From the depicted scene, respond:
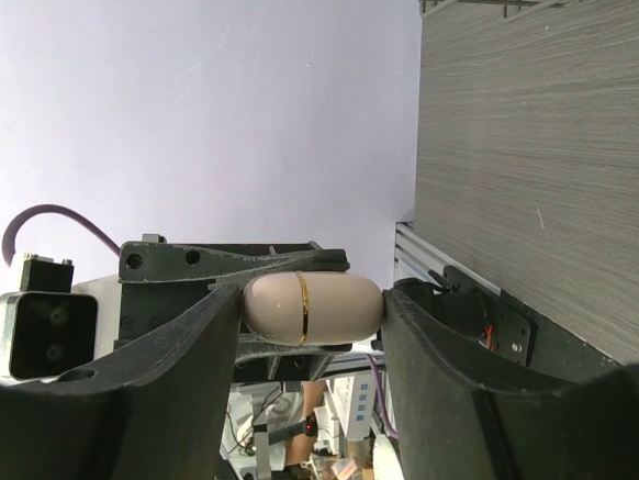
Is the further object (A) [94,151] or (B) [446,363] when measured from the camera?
(A) [94,151]

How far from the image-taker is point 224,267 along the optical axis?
0.194 meters

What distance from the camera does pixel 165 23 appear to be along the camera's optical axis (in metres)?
0.658

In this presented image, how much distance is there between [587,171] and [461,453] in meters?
0.395

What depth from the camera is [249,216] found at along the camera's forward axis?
77.0 cm

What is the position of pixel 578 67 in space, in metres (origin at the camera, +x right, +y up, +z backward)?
(0.231, 0.154, -0.383)

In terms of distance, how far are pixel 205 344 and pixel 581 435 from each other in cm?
7.7

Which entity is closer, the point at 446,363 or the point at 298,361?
the point at 446,363

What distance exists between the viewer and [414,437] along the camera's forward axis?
0.294 feet

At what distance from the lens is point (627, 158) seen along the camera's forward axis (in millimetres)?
342

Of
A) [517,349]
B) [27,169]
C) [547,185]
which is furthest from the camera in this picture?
[27,169]

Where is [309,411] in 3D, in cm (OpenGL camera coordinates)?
(-3.8, -62.3, -155.3)

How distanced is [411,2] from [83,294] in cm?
71.8

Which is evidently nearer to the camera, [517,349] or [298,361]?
[298,361]

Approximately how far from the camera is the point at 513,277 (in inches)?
19.49

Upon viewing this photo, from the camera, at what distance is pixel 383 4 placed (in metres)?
0.719

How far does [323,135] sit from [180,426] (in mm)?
712

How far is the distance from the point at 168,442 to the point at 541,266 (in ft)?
1.494

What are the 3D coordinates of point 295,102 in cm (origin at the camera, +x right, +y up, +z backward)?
(-4.0, 23.4, -73.3)

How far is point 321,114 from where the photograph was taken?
29.41 inches

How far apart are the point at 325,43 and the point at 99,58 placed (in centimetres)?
35.7

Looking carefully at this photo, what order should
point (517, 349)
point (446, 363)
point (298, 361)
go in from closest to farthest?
1. point (446, 363)
2. point (298, 361)
3. point (517, 349)

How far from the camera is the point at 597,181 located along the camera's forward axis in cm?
37.0
